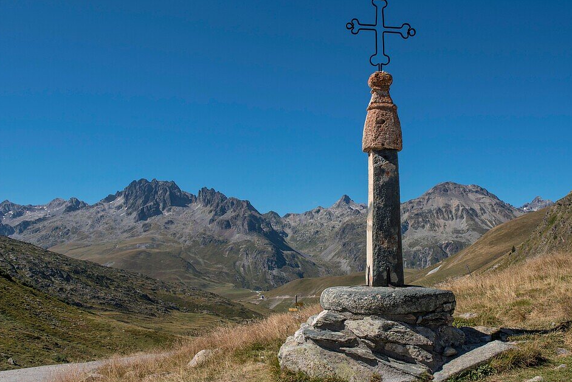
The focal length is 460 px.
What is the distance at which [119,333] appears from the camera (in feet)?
152

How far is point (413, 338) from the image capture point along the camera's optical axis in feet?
31.8

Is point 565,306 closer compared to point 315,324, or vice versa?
point 315,324

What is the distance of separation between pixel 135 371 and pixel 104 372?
1126mm

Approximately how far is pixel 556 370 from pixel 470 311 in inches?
234

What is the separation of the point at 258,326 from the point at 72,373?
5703 millimetres

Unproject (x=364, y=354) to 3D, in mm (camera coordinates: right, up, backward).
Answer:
(1636, -3389, -9575)

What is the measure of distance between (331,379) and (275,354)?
344 centimetres

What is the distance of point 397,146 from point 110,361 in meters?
11.0

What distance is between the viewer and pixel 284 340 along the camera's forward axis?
13.8 m

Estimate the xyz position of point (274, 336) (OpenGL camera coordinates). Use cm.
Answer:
(-34, -446, -1427)

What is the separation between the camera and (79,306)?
2900 inches

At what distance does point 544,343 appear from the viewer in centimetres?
1007

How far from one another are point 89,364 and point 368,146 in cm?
1642

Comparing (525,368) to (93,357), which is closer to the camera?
(525,368)

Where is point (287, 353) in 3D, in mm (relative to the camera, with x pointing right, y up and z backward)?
(34, -3534, -10069)

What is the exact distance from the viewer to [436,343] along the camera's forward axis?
10002 millimetres

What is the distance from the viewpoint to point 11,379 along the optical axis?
18.2 meters

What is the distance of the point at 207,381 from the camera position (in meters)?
11.0

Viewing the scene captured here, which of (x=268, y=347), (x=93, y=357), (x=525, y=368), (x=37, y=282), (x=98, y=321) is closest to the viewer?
(x=525, y=368)

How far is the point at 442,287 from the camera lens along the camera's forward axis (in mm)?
20051

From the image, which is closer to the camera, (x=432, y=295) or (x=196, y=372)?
(x=432, y=295)

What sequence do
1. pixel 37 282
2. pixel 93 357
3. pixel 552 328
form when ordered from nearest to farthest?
pixel 552 328 < pixel 93 357 < pixel 37 282
